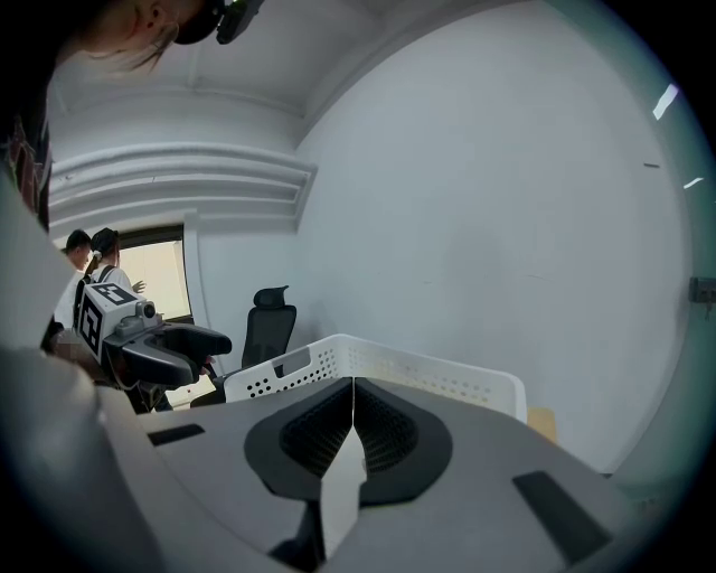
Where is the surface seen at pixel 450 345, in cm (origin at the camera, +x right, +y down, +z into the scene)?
(41.8, 24.3, 68.7)

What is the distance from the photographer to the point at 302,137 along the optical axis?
1.235 metres

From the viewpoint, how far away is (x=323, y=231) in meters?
1.182

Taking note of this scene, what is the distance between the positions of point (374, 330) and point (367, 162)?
982 millimetres

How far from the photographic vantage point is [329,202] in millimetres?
1089

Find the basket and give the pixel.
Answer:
[380,360]

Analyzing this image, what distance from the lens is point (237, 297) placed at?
1166 millimetres

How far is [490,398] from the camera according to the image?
0.544 ft

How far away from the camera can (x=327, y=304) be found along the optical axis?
4.289ft

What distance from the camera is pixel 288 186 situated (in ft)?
4.017

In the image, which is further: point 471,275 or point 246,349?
point 246,349

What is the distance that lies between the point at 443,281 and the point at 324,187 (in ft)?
3.373

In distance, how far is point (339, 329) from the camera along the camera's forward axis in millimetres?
1250

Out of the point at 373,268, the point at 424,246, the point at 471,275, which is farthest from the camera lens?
the point at 373,268

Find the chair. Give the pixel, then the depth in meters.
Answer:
(266, 326), 1.014 meters

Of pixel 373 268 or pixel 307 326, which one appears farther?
pixel 307 326

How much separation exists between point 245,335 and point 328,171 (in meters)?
1.416

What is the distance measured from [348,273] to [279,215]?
0.870 metres

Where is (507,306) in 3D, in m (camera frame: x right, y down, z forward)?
(0.555, 0.055, 0.503)
